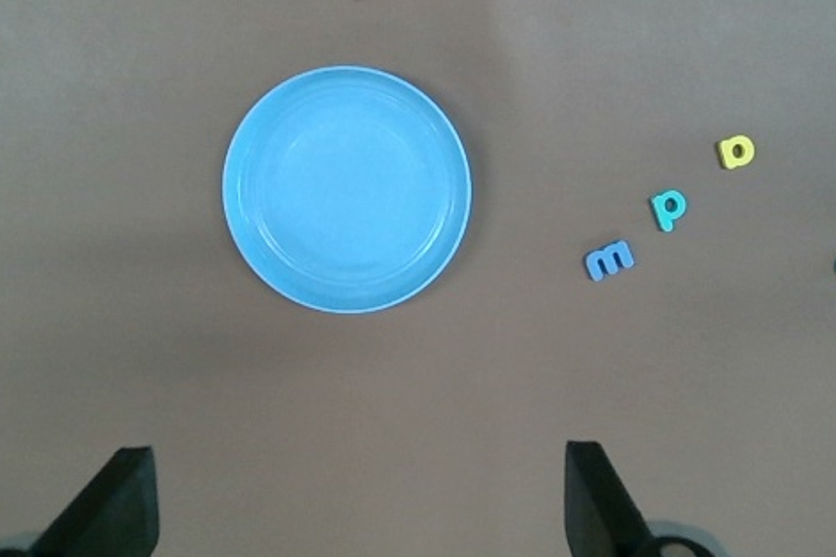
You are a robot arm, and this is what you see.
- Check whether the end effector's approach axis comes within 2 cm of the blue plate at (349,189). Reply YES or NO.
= NO
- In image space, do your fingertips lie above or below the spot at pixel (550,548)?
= above
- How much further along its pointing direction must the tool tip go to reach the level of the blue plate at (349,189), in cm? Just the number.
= 40.3
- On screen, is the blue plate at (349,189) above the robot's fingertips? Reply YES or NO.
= YES
